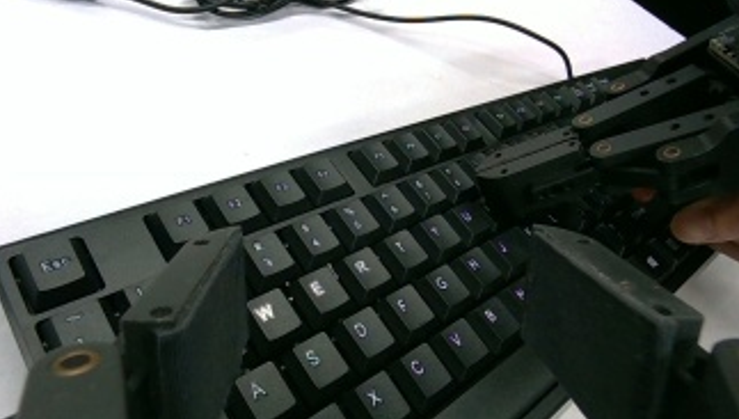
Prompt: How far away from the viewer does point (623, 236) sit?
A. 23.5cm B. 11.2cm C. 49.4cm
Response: A

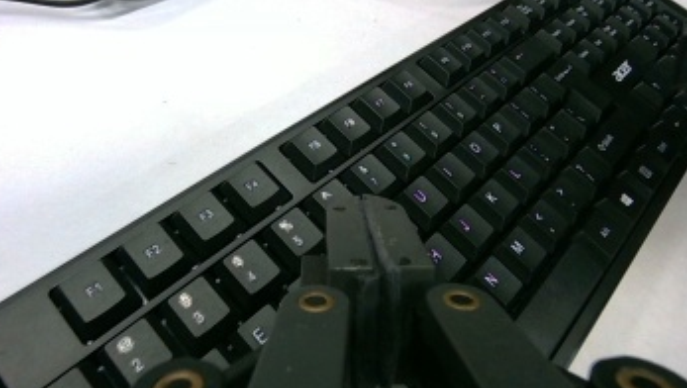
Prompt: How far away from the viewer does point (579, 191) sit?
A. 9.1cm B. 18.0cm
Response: B

